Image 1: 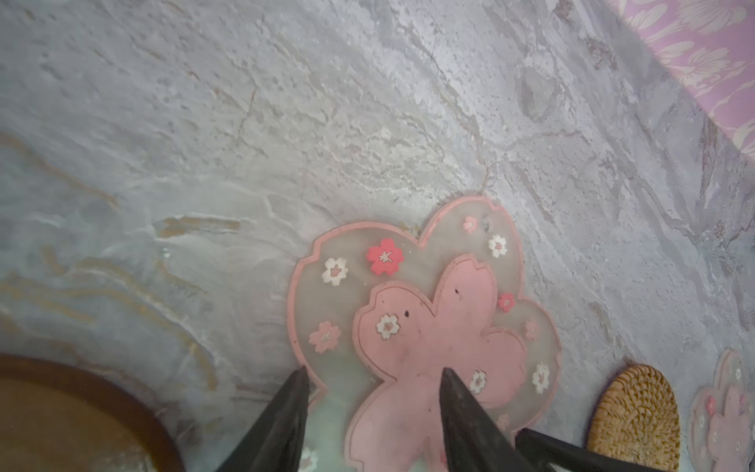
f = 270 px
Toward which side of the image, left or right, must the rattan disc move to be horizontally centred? Left.
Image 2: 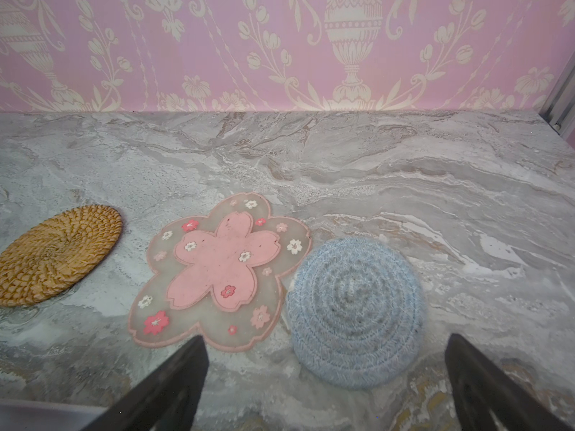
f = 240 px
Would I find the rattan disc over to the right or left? Left.
